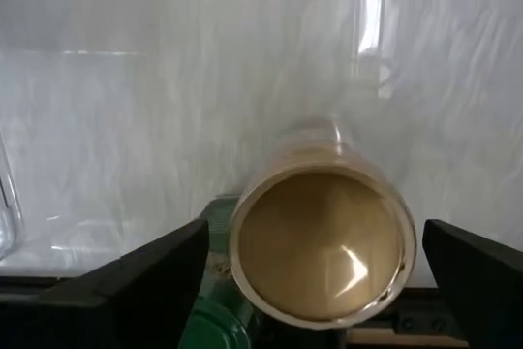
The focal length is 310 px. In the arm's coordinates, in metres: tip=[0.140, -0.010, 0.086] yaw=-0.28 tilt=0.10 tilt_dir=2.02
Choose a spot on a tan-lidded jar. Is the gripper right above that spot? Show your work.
Tan-lidded jar: pixel (318, 241)
Going straight down, the gripper lands at: (318, 232)
Error right in the picture ≈ 0.000 m
Error up in the picture ≈ -0.001 m
Picture right, in the arm's axes = (cos(yaw), sin(yaw)) = (cos(-0.28), sin(-0.28)) = (0.961, -0.276)
Picture up, in the arm's axes = (-sin(yaw), cos(yaw)) = (0.276, 0.961)
Move = error right × picture right + error up × picture up = 0.000 × (0.961, -0.276) + (-0.001) × (0.276, 0.961) = (0.000, -0.001) m
Goal = tip + move = (0.140, -0.010) + (0.000, -0.001) = (0.140, -0.011) m
Distance to move = √(0.000² + (-0.001)²) = 0.001 m
Lined up (within 0.02 m)? 0.001 < 0.02, so yes
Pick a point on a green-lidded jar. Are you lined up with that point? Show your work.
Green-lidded jar: pixel (212, 310)
Going straight down, the gripper lands at: (318, 232)
Error right in the picture ≈ -0.037 m
Error up in the picture ≈ -0.029 m
Picture right, in the arm's axes = (cos(yaw), sin(yaw)) = (cos(-0.28), sin(-0.28)) = (0.961, -0.276)
Picture up, in the arm's axes = (-sin(yaw), cos(yaw)) = (0.276, 0.961)
Move = error right × picture right + error up × picture up = -0.037 × (0.961, -0.276) + (-0.029) × (0.276, 0.961) = (-0.044, -0.018) m
Goal = tip + move = (0.140, -0.010) + (-0.044, -0.018) = (0.096, -0.028) m
Distance to move = √((-0.044)² + (-0.018)²) = 0.048 m
Lined up (within 0.02 m)? 0.048 ≥ 0.02, so no
